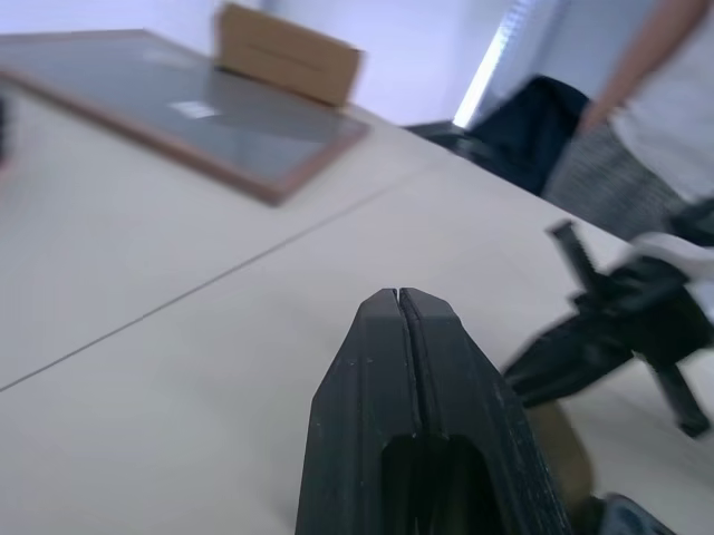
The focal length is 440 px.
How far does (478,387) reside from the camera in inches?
2.56

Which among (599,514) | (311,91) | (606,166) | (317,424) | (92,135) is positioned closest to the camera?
(317,424)

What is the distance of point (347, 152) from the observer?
56.5cm

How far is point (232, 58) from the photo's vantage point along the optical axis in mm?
617

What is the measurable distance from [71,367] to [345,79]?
0.570 m

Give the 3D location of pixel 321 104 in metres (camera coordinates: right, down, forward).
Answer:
(-0.057, -0.257, 0.675)

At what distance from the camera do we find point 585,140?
874mm

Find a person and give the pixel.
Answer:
[657, 99]

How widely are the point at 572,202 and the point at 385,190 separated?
21.45 inches

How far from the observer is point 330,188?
46.6cm

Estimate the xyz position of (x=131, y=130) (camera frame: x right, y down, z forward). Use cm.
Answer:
(-21.4, -13.2, 41.0)

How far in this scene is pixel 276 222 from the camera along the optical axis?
1.254 feet

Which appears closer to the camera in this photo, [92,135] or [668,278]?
[668,278]

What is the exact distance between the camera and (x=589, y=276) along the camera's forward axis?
0.783 feet

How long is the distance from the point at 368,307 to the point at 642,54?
3.458 feet

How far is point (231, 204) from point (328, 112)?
0.306 m

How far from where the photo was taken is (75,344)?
22.6 cm

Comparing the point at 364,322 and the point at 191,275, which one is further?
the point at 191,275
